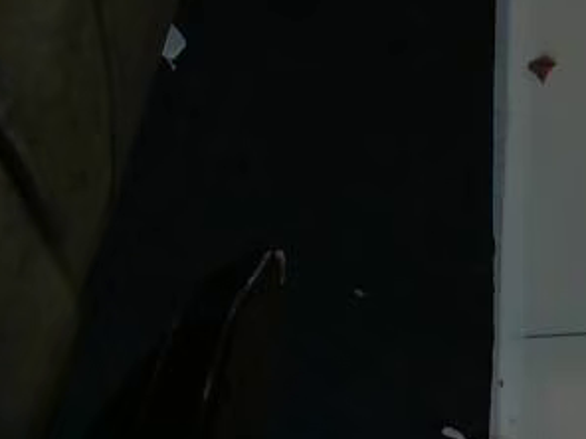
120 cm: is point (x=541, y=60) farther than that from the camera? Answer yes or no. No.
Along the viewing direction, how far away is point (x=315, y=12), in cm? Use a full sentence. In camera coordinates, point (x=315, y=12) has a depth of 54.0 cm.
nearer the camera? point (x=565, y=10) or point (x=398, y=210)
Use a full sentence. Of point (x=565, y=10) and point (x=398, y=210), the shallower in depth is point (x=565, y=10).
Point (x=339, y=8) is how far from the camera, in cm? Use a full sentence. The distance from the camera to point (x=339, y=8) is 53.6 cm.
Now find how far point (x=315, y=12) is from point (x=339, y=8). [cm] Use a full sentence. The Euclidean distance from point (x=339, y=8) to point (x=315, y=12) measures 1.7 cm.
